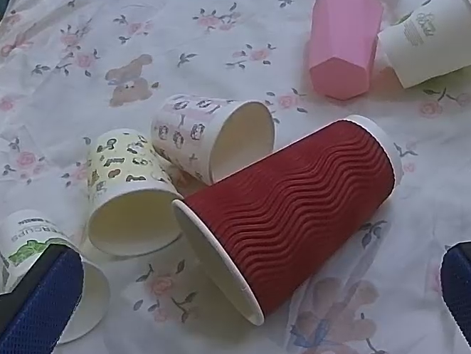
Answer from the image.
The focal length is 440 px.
To get to the yellow cartoon cup at pixel 126,194, what vertical direction in the photo does the pink-print cup at pixel 208,134 need to move in?
[A] up [B] down
Answer:
[B]
Left or right: which way does the yellow cartoon cup at pixel 126,194 travel to reach the pink-print cup at pixel 208,134 in this shot?
[A] left [B] right
Answer:
[B]
select one, left or right: which side of the red ribbed cup at pixel 290,212 is the pink-print cup at pixel 208,134 on in the picture?
[A] right [B] left
Answer:
[B]
So if the yellow cartoon cup at pixel 126,194 were to go to where the pink faceted cup at pixel 344,48 is, what's that move in the camera's left/right, up/down and forward/back?
[A] right by 14.9 centimetres / down by 10.4 centimetres / forward by 8.8 centimetres [B] left by 14.9 centimetres / up by 10.4 centimetres / forward by 8.8 centimetres [C] right by 14.9 centimetres / up by 10.4 centimetres / forward by 8.8 centimetres [D] left by 14.9 centimetres / down by 10.4 centimetres / forward by 8.8 centimetres
Answer:
[C]
Which way across the photo must the white cup at pixel 440,45 be dragged so that it reaches the pink faceted cup at pixel 344,48? Select right or left.
[A] right [B] left
Answer:
[B]
For the white cup at pixel 440,45 to reach the yellow cartoon cup at pixel 126,194, which vertical direction in the image does it need to move?
[A] up [B] down
Answer:
[B]
